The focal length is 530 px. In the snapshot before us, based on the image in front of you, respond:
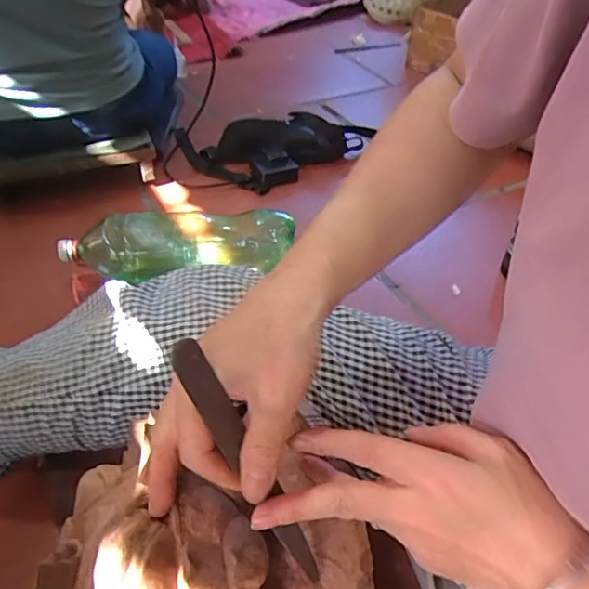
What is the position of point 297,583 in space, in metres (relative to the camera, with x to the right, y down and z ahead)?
(0.002, 0.182, 0.331)

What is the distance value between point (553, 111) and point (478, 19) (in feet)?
0.345

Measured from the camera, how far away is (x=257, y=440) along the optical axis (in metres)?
0.271

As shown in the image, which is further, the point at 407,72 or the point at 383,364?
the point at 407,72

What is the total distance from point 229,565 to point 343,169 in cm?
89.2

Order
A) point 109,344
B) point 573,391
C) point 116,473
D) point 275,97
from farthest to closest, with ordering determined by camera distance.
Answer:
point 275,97
point 109,344
point 116,473
point 573,391

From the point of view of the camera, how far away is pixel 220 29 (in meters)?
1.474

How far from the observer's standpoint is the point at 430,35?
1453 millimetres

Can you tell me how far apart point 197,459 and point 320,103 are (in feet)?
3.935

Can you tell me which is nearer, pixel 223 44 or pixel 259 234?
pixel 259 234

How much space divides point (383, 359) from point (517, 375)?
0.572 ft

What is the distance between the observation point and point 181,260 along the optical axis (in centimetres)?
73.0

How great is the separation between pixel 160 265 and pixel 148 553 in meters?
0.580

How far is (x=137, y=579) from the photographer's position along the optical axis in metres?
0.275

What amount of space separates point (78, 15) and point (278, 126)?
15.02 inches

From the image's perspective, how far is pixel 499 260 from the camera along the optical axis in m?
0.840

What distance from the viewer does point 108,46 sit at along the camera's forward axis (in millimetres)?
820

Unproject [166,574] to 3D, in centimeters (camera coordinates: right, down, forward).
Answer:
(-6.9, 15.1, 28.5)

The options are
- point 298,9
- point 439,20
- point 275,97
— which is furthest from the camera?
point 298,9

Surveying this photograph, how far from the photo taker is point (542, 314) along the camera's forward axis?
0.238 metres

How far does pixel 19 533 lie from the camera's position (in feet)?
1.681

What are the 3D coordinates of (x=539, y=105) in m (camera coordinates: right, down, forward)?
(0.125, -0.096, 0.268)

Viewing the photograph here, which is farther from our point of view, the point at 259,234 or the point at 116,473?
the point at 259,234
